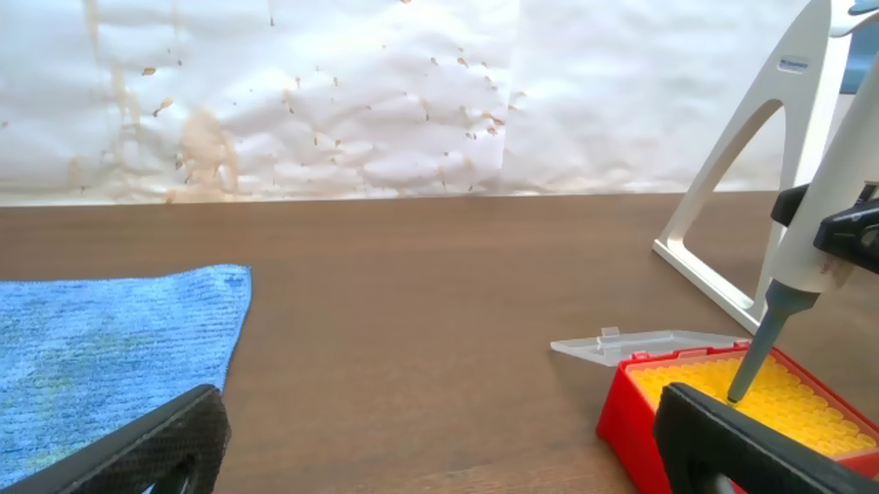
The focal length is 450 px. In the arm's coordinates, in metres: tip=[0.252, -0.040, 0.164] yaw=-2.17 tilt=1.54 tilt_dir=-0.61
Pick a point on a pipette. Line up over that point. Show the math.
Pipette: pixel (801, 268)
Where the gripper would land: below the picture
Offset right in the picture ≈ 0.173 m
Offset up in the picture ≈ 0.126 m
Picture right, in the arm's axes = (cos(yaw), sin(yaw)) = (cos(-2.17), sin(-2.17)) = (-0.564, -0.826)
Picture up, in the arm's axes = (-sin(yaw), cos(yaw)) = (0.826, -0.564)
Move = offset right × picture right + offset up × picture up = 0.173 × (-0.564, -0.826) + 0.126 × (0.826, -0.564) = (0.007, -0.214) m
New position = tip + move = (0.252, -0.040) + (0.007, -0.214) = (0.259, -0.254) m
Length of the move = √(0.007² + (-0.214)²) = 0.214 m
Already lined up (within 0.02 m)? 0.214 ≥ 0.02, so no
